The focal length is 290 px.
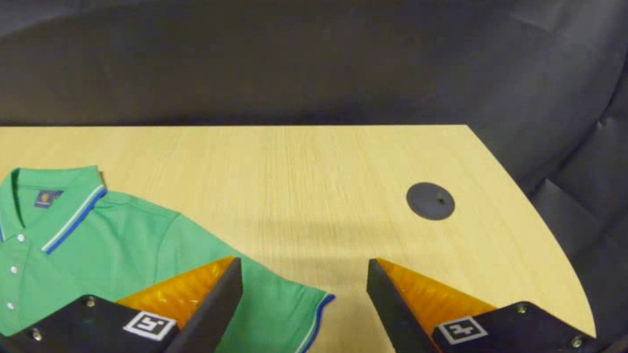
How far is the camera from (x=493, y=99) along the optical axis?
37.2 cm

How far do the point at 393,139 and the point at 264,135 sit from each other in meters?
0.16

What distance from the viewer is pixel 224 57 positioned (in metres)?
0.28

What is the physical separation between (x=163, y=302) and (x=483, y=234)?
0.28 metres

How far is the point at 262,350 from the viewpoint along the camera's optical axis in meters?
0.17

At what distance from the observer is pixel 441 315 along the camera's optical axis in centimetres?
9.3

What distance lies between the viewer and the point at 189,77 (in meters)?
0.30

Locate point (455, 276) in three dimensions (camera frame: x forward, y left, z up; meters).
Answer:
(0.218, -0.123, -0.105)

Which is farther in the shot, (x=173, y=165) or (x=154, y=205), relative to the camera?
(x=173, y=165)

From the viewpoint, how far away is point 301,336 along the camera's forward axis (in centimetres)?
17.8

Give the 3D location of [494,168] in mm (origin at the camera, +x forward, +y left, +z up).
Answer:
(327, -241, 3)

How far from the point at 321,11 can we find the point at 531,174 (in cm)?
56.4

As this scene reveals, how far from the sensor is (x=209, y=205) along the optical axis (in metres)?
0.26

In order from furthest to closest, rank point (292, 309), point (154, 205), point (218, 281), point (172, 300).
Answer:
point (154, 205) → point (292, 309) → point (218, 281) → point (172, 300)

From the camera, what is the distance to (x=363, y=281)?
21.5cm

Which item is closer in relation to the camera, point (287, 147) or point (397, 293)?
point (397, 293)

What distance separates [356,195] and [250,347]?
187 millimetres

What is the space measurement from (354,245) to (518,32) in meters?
0.39

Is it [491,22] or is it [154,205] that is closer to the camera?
[154,205]

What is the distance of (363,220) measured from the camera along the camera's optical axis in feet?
0.85

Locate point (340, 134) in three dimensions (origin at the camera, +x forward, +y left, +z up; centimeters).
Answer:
(35.2, -3.3, 5.8)

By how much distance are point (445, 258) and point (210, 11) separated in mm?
358

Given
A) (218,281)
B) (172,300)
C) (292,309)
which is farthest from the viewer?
(292,309)
